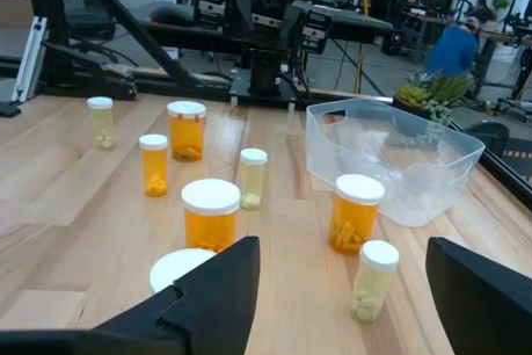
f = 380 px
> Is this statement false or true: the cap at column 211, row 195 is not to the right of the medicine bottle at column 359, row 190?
true
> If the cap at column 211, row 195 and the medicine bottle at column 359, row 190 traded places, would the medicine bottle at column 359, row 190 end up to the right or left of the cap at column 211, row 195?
left
